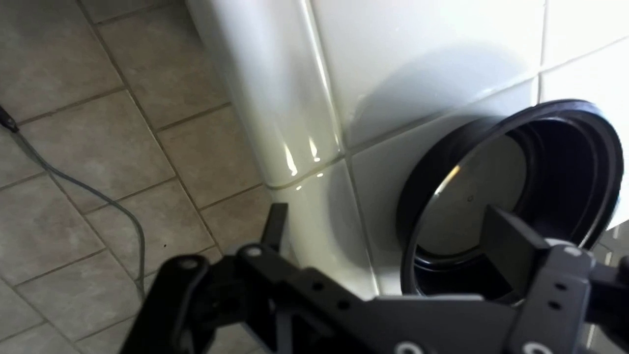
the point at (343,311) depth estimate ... 3 in
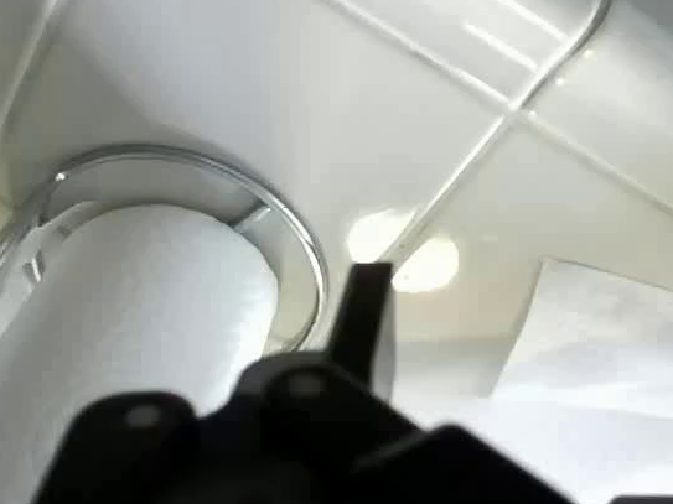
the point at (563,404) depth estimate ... 16 in
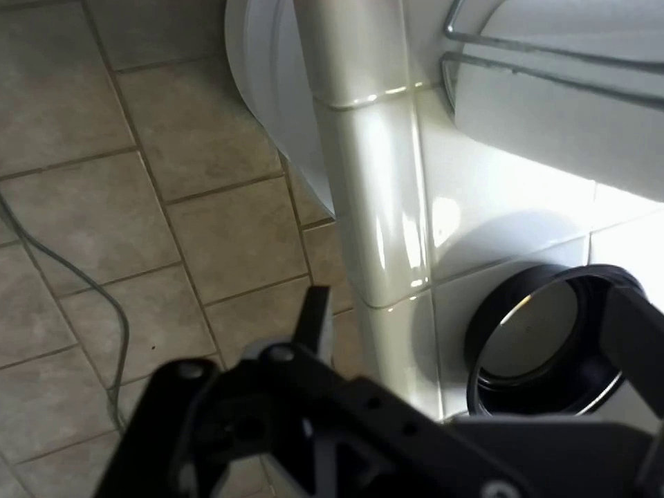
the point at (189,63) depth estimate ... 44 in
